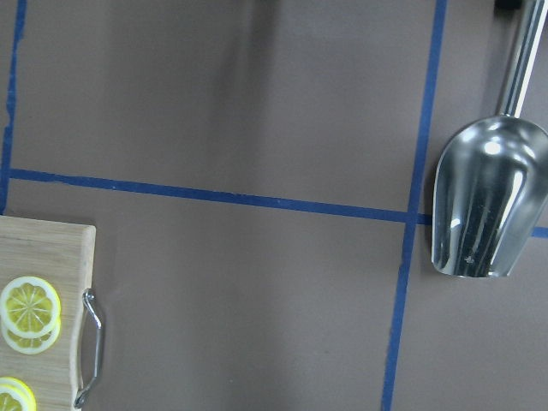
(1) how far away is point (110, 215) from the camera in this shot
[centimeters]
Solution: Approximately 39.1 cm.
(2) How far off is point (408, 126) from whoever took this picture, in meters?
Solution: Approximately 0.372 m.
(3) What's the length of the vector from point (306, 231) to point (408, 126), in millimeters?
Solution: Approximately 138 mm.
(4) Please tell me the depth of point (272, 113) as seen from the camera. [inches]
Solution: Approximately 14.9 in.
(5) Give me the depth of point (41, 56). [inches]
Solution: Approximately 15.3 in.
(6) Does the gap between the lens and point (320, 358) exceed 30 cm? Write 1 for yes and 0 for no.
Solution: 1
